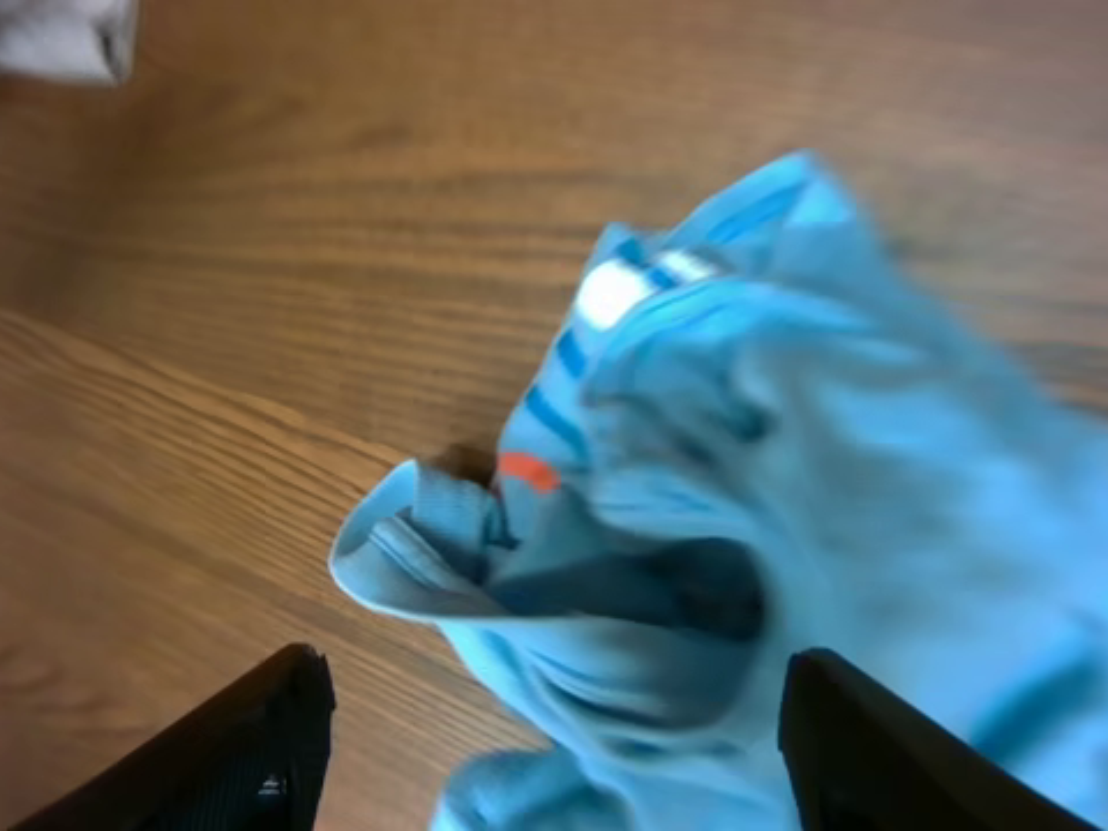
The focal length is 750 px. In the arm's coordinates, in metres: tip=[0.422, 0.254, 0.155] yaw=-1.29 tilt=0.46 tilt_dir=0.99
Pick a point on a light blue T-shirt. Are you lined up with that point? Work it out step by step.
Light blue T-shirt: pixel (799, 481)
Going straight down, the gripper lands at: (673, 521)
Error right in the picture ≈ 0.030 m
Error up in the picture ≈ 0.010 m
Picture right, in the arm's axes = (cos(yaw), sin(yaw)) = (cos(-1.29), sin(-1.29)) = (0.277, -0.961)
Picture up, in the arm's axes = (-sin(yaw), cos(yaw)) = (0.961, 0.277)
Move = error right × picture right + error up × picture up = 0.030 × (0.277, -0.961) + 0.010 × (0.961, 0.277) = (0.018, -0.026) m
Target = tip + move = (0.422, 0.254) + (0.018, -0.026) = (0.440, 0.228) m
Length of the move = √(0.018² + (-0.026)²) = 0.032 m
Lined up (within 0.02 m)? 0.032 ≥ 0.02, so no
